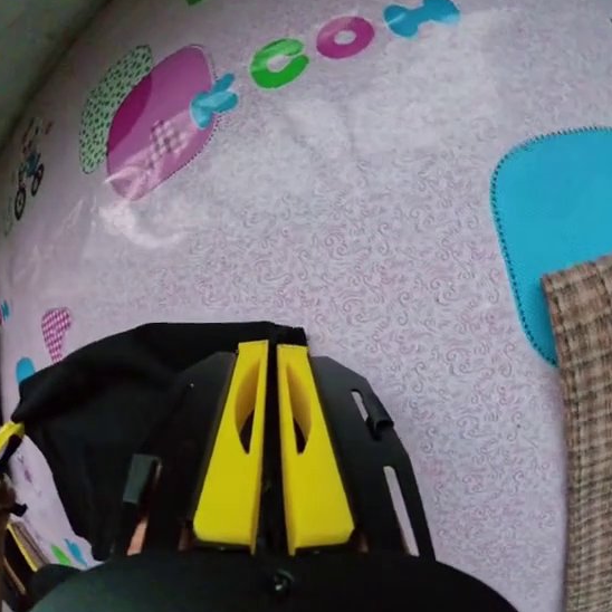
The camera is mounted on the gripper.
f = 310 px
Point [159, 267] and point [322, 201]: which of them is farther from the lens? Answer: point [159, 267]
Point [393, 127] and point [225, 181]: which of them is farther from the lens? Answer: point [225, 181]
Point [354, 211] and point [87, 280]: which of them is farther from the lens? Answer: point [87, 280]
